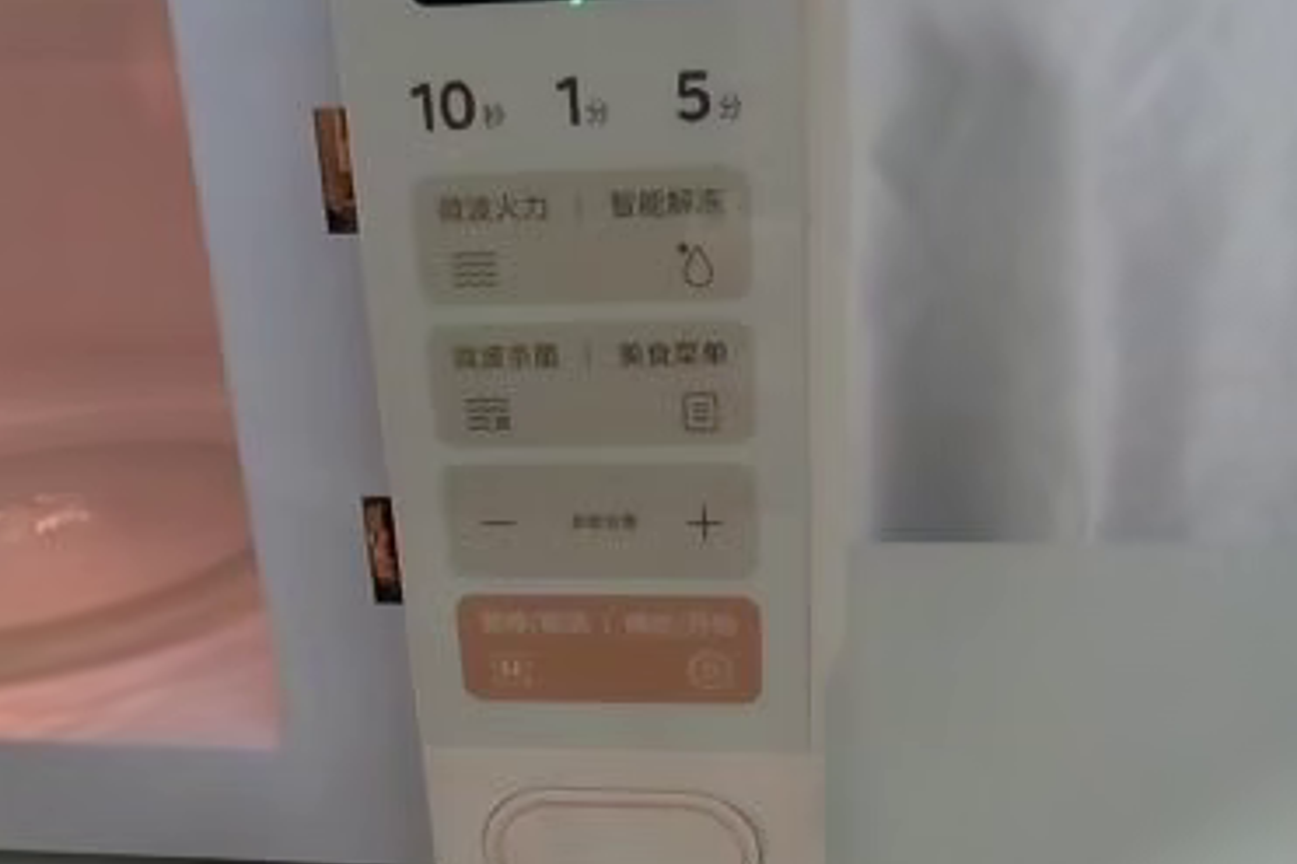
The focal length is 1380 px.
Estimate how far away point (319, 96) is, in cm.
23.7
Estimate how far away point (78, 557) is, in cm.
42.1
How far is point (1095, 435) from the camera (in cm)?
60.3
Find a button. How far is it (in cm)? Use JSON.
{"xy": [676, 851], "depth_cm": 28.4}
